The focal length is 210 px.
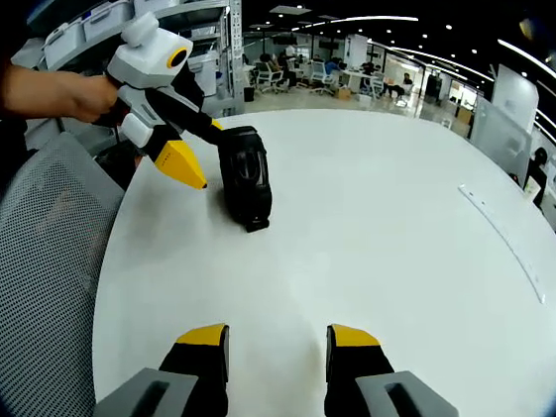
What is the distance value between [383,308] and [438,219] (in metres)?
0.169

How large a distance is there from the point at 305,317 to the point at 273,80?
500.3 cm

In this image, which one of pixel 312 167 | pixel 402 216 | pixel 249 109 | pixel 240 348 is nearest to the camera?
pixel 240 348

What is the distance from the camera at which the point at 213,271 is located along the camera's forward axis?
179 mm

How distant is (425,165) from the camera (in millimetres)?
334

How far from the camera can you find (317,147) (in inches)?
14.18

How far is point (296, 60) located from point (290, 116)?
499.9cm

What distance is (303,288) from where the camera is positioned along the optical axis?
0.167 metres

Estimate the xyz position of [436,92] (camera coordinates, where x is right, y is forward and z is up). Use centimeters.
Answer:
(392.7, 351.9, 299.9)

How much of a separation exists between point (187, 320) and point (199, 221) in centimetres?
11.6

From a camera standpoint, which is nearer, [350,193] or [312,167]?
[350,193]

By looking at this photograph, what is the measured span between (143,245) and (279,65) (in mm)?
5273

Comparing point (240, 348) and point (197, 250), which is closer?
point (240, 348)

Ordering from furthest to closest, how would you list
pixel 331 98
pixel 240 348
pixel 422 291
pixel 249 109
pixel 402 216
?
pixel 331 98, pixel 249 109, pixel 402 216, pixel 422 291, pixel 240 348

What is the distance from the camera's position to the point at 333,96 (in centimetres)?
397.2

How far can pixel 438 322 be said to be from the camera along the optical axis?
12.9 centimetres

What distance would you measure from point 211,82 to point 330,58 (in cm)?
486.8

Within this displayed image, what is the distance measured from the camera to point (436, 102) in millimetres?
3674

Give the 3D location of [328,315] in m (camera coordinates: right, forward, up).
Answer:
(0.040, 0.148, -0.085)

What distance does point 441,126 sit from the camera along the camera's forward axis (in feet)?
2.013

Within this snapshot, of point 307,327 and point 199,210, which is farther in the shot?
point 199,210

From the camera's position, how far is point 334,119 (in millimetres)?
491

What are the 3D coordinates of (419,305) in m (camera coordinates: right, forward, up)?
(0.131, 0.145, -0.087)
